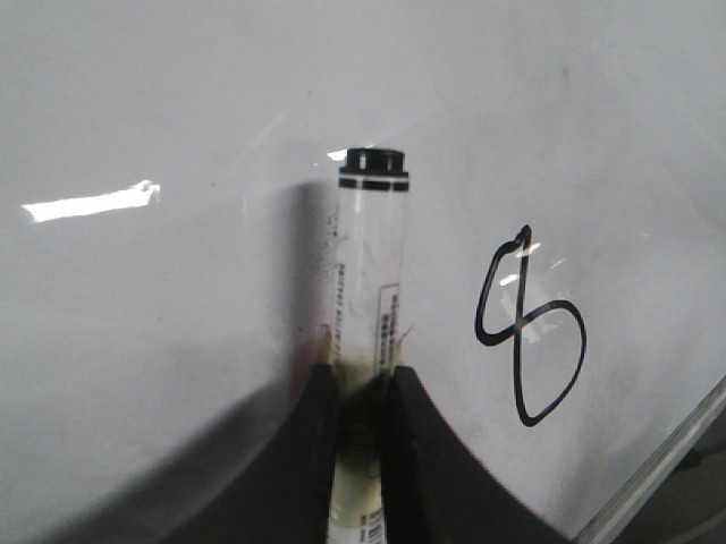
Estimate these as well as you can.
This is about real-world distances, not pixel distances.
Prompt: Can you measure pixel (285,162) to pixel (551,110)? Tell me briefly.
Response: That's roughly 4.3 in.

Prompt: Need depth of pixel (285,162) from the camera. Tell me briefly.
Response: It's roughly 5.0 in from the lens.

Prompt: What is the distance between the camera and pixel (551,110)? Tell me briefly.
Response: That's 7.6 in.

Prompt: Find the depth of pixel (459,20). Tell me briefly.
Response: Looks like 6.2 in.

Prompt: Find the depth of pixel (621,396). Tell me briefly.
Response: 10.7 in, roughly.

